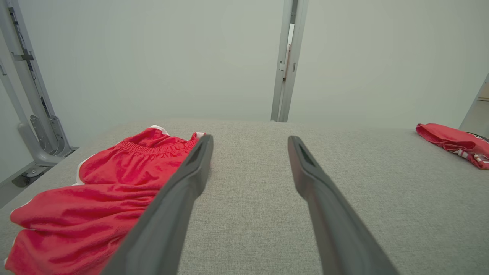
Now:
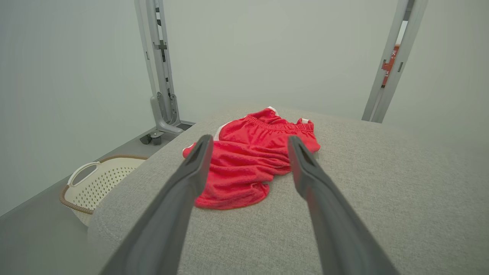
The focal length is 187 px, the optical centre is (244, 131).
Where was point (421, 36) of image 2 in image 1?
[304, 38]
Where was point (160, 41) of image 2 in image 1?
[23, 50]
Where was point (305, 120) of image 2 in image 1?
[199, 134]
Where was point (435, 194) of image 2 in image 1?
hidden
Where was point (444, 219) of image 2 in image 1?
hidden
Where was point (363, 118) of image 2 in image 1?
[270, 116]
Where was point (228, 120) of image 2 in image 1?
[110, 146]
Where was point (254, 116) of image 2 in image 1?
[131, 140]
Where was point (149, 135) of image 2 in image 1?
[25, 174]
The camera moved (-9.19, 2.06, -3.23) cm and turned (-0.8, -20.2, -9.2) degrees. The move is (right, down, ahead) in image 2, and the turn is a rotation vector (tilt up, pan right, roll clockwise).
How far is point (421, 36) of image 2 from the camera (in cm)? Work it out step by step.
Same point in image 1: (304, 38)
Lens distortion: too large to triangulate
Depth ≈ 60.8 cm
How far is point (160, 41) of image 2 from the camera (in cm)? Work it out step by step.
Same point in image 1: (23, 50)
Lens distortion: too large to triangulate
Depth ≈ 95.6 cm
